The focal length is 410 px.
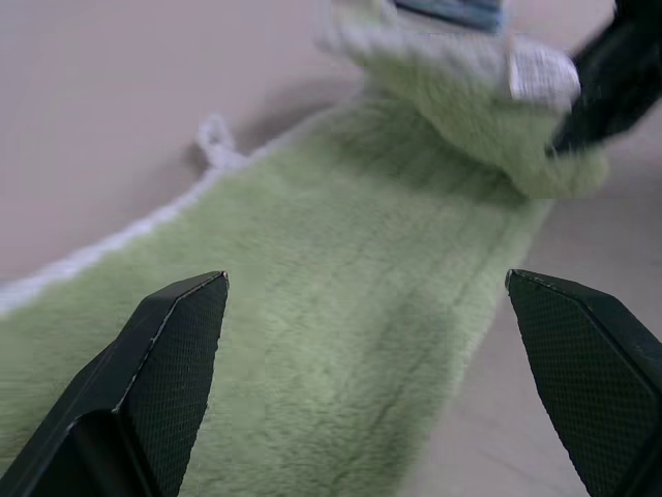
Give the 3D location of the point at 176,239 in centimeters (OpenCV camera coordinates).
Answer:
(-5.1, -0.4, 13.6)

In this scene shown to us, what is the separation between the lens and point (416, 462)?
10.3 cm

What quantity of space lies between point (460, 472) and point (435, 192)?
0.104 m

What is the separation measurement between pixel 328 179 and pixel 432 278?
0.059 metres

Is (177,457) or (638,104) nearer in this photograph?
(177,457)

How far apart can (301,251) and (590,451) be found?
9.3 cm

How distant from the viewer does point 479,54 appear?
0.413 feet

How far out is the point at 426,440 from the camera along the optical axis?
0.106 metres

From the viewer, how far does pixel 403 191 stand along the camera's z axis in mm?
165

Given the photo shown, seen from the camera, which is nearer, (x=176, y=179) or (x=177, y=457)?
(x=177, y=457)

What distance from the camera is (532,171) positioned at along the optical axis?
0.151 metres

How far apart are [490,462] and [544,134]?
0.106 meters

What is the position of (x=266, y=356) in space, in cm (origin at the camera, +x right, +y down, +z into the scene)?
(-1.8, 2.8, 11.1)

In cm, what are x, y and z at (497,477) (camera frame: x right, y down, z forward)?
(4.2, 5.8, 10.4)

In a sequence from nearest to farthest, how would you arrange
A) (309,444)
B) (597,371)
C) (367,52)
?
(597,371)
(309,444)
(367,52)

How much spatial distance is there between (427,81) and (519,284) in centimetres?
7.4

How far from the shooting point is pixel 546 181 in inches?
6.01

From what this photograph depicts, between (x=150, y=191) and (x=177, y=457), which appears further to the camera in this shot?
(x=150, y=191)

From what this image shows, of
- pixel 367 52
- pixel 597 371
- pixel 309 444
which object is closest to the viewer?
pixel 597 371

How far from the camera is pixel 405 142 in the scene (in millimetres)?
186

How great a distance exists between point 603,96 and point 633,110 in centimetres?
2.1

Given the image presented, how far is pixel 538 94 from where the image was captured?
5.02 inches

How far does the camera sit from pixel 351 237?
5.62 inches
